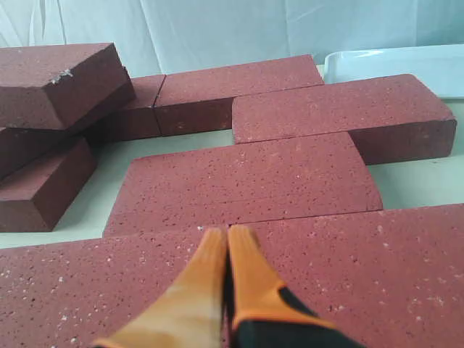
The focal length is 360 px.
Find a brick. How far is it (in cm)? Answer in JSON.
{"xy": [395, 119], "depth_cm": 38.2}
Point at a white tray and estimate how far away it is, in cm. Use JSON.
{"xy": [437, 65], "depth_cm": 57.9}
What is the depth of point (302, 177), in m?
0.33
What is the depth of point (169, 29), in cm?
66.9
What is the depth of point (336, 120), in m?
0.40
